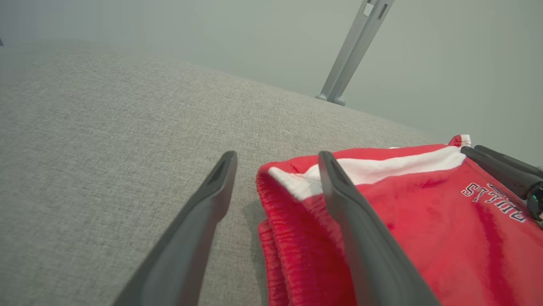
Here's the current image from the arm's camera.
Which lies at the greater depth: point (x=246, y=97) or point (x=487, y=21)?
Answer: point (x=487, y=21)
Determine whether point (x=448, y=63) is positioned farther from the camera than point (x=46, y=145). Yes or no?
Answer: yes
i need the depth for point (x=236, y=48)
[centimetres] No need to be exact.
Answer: 56
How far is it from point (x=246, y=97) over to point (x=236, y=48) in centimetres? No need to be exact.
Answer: 37
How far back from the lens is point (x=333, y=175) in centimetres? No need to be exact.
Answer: 9
